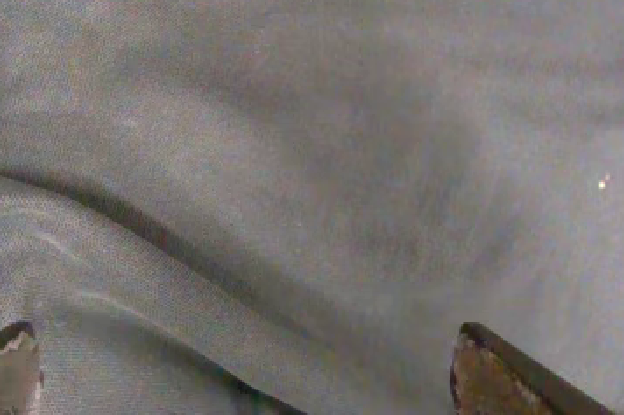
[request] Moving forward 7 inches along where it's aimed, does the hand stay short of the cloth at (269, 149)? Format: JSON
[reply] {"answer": false}
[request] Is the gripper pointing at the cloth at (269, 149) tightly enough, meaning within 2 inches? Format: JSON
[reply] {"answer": true}
